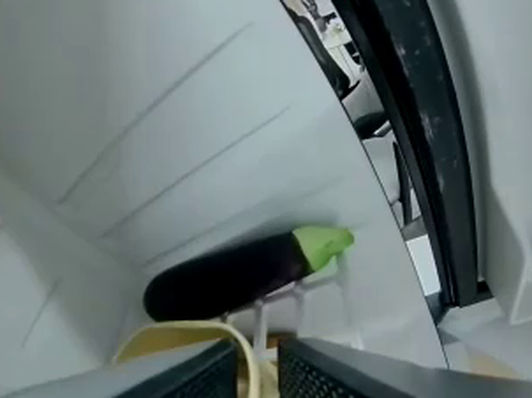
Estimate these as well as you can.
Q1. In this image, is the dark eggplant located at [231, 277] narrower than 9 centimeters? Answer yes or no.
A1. yes

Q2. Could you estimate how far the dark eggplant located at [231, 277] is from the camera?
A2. 16.7 centimeters

